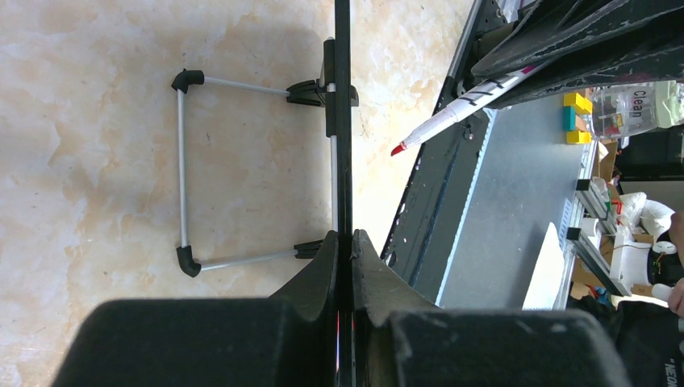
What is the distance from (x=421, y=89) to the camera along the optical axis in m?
0.45

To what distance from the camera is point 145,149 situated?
9.95 inches

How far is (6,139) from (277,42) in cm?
20.8

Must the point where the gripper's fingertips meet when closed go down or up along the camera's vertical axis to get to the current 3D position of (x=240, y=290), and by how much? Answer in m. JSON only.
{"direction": "down", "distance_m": 0.065}

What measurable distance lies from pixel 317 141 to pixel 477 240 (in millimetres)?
322

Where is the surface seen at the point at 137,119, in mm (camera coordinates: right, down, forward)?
(-151, -53, 249)

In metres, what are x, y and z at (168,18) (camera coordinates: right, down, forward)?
(-0.136, -0.133, 0.261)

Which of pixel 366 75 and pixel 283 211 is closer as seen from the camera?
pixel 283 211

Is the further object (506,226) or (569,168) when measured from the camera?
(569,168)

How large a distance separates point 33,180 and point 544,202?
75.9cm

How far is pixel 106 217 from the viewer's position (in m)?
0.24

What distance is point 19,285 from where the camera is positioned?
211mm

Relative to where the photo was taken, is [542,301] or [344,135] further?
[542,301]

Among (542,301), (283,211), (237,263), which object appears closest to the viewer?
(237,263)

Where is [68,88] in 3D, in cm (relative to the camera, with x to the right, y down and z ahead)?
(-18.2, -6.8, 22.4)

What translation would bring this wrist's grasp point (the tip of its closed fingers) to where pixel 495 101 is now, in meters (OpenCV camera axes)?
(0.073, -0.064, 0.022)

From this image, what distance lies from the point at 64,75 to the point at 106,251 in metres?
0.12

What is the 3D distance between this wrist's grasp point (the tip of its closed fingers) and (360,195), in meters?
0.24

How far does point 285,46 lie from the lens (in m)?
0.32

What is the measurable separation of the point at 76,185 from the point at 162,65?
10.4 cm

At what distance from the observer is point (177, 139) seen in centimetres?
26.6

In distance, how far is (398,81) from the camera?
425mm

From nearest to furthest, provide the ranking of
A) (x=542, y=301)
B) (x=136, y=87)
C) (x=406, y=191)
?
(x=136, y=87) → (x=406, y=191) → (x=542, y=301)

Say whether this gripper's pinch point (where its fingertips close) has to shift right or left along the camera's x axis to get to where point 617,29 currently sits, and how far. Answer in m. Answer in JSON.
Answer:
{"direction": "right", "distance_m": 0.105}

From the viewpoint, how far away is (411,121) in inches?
17.37

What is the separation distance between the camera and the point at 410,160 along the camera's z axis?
440mm

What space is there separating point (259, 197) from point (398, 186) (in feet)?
0.60
